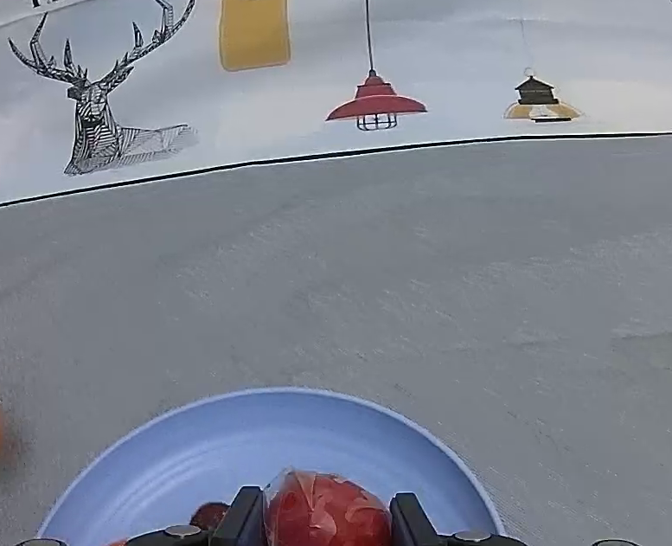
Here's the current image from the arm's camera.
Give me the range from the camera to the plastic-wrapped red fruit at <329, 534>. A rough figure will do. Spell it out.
Thirteen centimetres

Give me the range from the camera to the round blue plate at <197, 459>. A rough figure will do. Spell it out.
Twenty-nine centimetres

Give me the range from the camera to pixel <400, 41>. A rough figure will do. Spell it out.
Fifty-five centimetres

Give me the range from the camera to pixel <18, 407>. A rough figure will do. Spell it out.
Thirty-four centimetres

